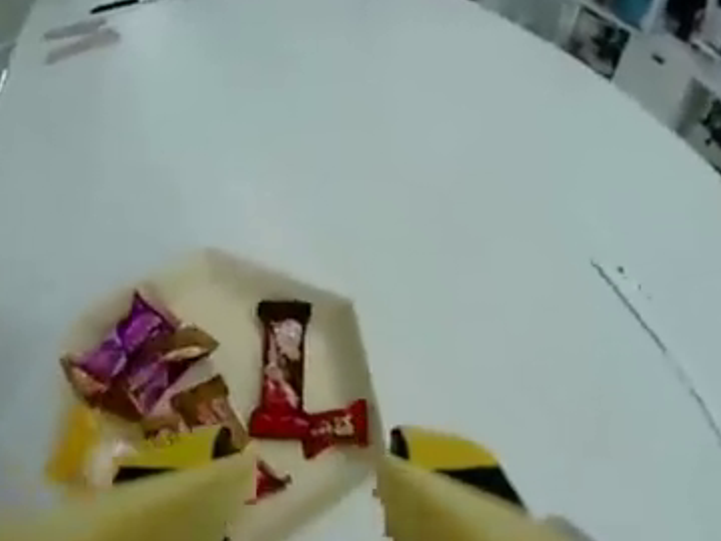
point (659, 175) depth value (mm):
558
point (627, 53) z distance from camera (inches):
64
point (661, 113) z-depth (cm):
163
